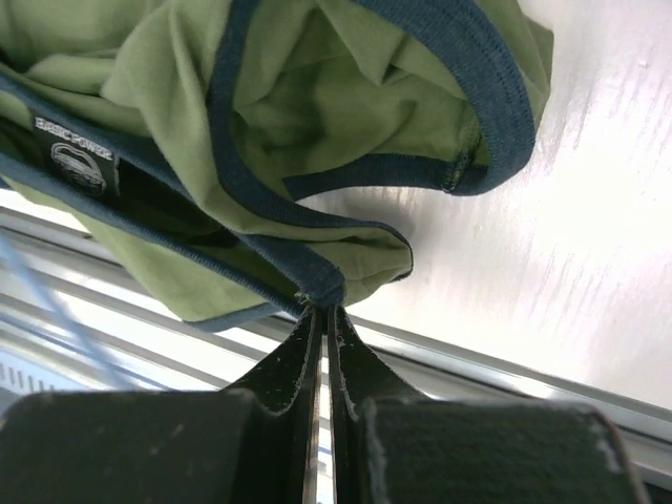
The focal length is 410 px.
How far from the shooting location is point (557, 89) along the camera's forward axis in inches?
6.14

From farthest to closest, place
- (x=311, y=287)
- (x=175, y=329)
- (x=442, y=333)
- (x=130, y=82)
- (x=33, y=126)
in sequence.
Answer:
1. (x=175, y=329)
2. (x=442, y=333)
3. (x=33, y=126)
4. (x=311, y=287)
5. (x=130, y=82)

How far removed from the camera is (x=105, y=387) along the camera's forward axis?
0.293 m

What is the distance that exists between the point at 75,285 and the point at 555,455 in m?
0.315

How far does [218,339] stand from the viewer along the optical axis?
250mm

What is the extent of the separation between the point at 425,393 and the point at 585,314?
8.4cm

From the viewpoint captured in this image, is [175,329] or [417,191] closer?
[417,191]

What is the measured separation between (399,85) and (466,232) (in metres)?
0.072

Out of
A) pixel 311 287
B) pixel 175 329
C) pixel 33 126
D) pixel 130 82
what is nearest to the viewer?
pixel 130 82

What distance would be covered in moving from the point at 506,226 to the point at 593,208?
0.033 meters

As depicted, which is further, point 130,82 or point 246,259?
point 246,259

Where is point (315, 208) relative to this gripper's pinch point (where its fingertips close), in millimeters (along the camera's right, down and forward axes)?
(-6, -43, 53)

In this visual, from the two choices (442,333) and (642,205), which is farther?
(442,333)

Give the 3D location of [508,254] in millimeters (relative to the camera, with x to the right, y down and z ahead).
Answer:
(76, 0, 181)

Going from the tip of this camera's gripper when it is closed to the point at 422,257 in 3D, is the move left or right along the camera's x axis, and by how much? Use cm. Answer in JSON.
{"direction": "right", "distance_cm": 4.4}

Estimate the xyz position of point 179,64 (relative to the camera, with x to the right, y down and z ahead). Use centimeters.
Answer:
(-4.3, -5.2, 11.2)

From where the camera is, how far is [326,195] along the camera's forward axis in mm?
200

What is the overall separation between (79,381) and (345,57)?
29.6 cm

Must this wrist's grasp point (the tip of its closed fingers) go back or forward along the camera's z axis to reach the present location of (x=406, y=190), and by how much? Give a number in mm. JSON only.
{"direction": "forward", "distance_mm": 38}

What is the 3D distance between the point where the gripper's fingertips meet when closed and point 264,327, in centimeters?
9.9

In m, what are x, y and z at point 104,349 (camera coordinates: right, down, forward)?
(-0.161, 0.065, 0.284)

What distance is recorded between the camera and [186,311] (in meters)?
0.199

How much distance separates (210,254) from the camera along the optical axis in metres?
0.166

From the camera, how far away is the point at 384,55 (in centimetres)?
12.4

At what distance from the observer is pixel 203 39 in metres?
0.112

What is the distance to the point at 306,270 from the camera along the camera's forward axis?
141 millimetres

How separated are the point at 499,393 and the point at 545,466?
0.190 metres
